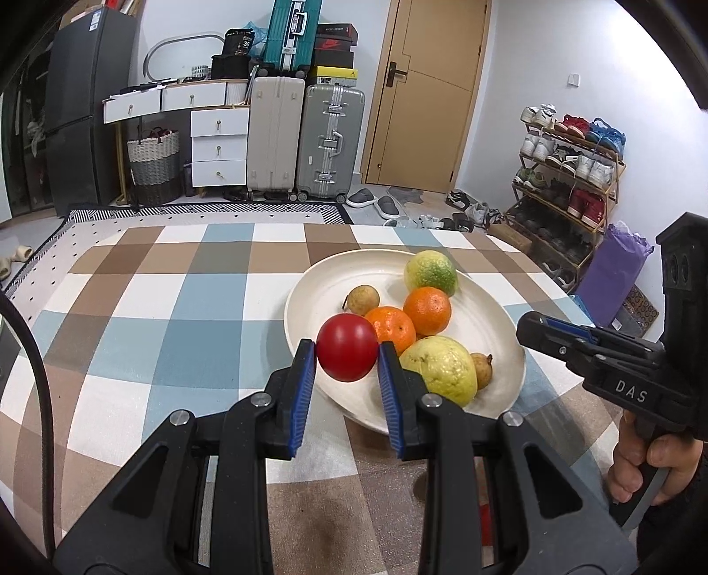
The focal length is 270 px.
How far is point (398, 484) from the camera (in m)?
0.136
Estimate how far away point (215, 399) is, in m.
0.165
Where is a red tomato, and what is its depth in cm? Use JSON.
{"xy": [348, 344], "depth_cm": 9.8}
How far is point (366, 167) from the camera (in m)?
2.214
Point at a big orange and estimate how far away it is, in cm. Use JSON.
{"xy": [429, 308], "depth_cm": 22.0}
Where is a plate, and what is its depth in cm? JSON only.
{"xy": [480, 324], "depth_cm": 26.1}
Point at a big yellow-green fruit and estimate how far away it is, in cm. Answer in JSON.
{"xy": [446, 366], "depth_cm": 15.5}
